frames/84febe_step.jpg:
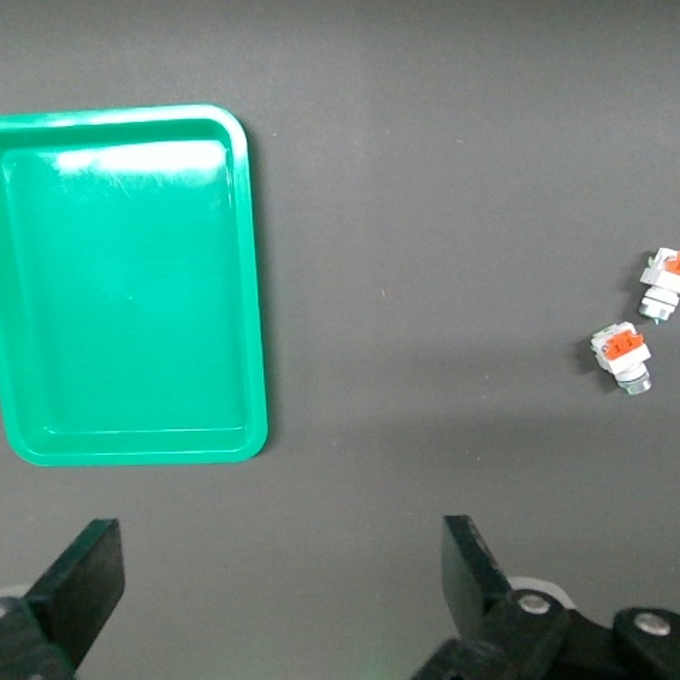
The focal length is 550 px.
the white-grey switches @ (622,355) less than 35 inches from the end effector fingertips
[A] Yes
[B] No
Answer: [A]
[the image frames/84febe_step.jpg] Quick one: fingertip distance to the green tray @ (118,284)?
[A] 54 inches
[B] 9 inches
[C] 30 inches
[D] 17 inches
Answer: [D]
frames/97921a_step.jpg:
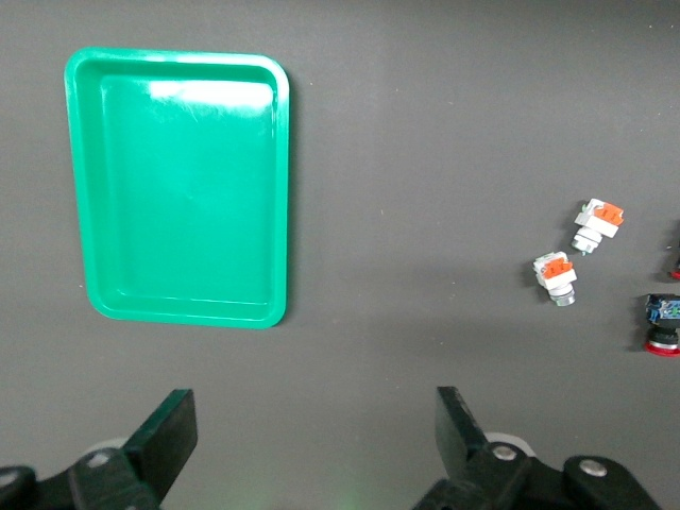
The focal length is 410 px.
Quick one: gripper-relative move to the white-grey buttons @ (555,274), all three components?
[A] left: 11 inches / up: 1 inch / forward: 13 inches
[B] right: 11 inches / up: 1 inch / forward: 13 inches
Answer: [B]
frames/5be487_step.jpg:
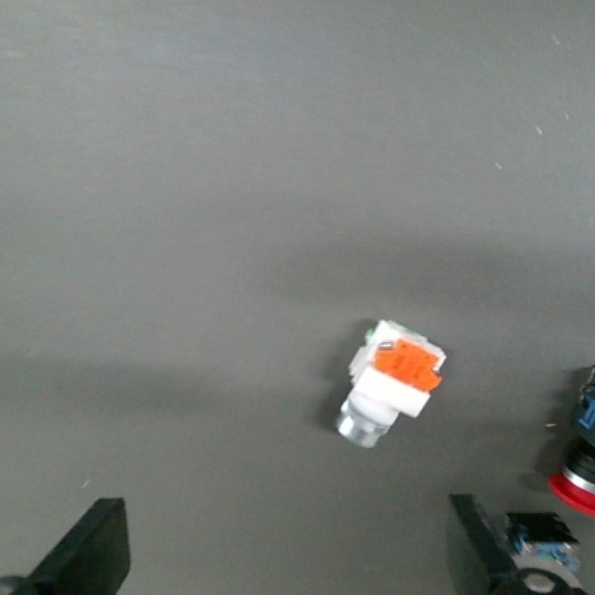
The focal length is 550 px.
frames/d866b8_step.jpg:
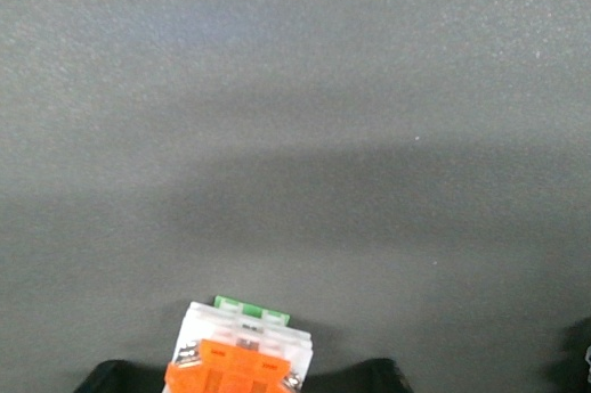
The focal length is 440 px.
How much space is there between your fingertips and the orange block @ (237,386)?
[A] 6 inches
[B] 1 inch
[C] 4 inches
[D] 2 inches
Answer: [D]
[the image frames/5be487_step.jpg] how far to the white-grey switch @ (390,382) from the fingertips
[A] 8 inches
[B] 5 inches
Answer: [B]
